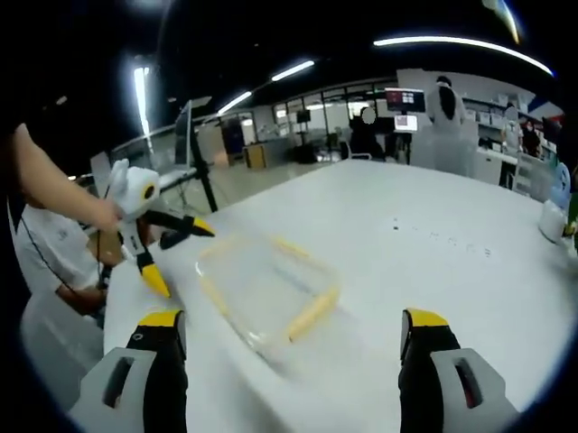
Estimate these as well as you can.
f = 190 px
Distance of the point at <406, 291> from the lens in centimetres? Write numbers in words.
twenty-one centimetres
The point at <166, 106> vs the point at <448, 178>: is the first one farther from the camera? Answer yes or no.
yes
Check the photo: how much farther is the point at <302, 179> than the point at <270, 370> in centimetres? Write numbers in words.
sixty-two centimetres
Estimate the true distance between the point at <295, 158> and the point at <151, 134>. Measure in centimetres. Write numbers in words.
four hundred fifteen centimetres
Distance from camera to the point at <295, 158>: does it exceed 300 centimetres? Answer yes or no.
yes
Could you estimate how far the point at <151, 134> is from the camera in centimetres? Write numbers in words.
three hundred seventy-eight centimetres
